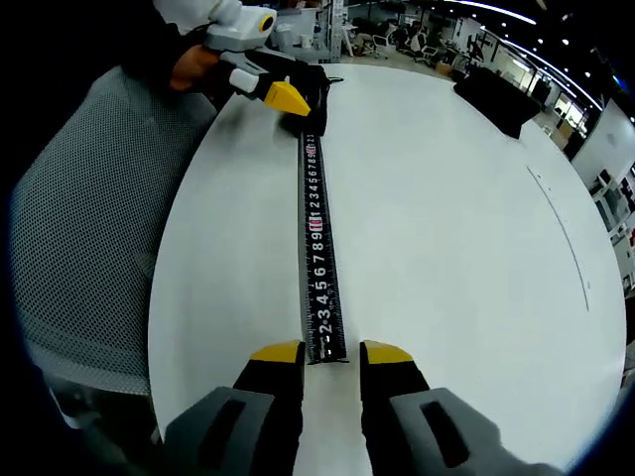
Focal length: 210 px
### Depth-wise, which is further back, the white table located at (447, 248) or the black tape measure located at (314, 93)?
black tape measure

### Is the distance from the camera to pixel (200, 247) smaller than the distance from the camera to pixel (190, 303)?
No

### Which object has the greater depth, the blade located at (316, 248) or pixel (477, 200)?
pixel (477, 200)

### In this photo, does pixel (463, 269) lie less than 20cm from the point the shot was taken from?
Yes

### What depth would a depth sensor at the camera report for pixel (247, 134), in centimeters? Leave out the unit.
24.8

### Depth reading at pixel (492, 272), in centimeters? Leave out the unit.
15.4

